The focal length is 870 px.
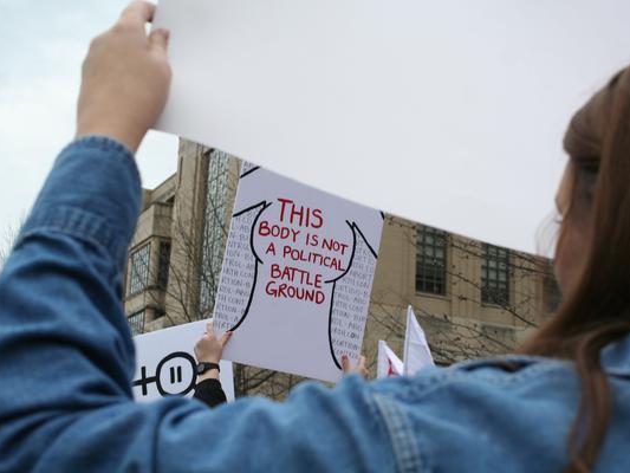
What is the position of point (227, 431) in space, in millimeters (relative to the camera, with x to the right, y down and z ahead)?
(-79, 176, 793)

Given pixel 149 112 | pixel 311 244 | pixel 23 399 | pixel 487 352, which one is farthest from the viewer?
pixel 487 352

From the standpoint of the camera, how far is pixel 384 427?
0.78 meters

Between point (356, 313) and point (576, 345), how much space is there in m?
3.82

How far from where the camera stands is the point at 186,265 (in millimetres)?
19506

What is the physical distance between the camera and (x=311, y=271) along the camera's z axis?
4617 mm

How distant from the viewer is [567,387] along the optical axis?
2.66 ft

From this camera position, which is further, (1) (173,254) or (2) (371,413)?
(1) (173,254)

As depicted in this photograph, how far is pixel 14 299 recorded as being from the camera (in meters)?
0.80

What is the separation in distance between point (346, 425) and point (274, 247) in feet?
12.7

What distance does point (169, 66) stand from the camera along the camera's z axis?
1043 millimetres

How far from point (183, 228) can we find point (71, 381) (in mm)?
19360

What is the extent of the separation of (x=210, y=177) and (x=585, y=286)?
22215 mm

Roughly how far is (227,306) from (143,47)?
11.4 ft

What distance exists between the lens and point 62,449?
30.2 inches

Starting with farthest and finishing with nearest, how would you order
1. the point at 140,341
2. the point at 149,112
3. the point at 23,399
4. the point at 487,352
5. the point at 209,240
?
the point at 209,240, the point at 487,352, the point at 140,341, the point at 149,112, the point at 23,399

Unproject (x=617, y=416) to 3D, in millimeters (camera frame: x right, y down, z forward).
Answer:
(273, 163, 790)

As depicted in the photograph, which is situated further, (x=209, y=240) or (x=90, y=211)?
(x=209, y=240)

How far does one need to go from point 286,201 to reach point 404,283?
1721cm

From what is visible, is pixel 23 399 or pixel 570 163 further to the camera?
pixel 570 163

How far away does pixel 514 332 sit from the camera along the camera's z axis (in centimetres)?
2150

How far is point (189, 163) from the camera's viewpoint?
82.0ft

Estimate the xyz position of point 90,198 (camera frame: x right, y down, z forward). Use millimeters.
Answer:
(-221, -38, 859)
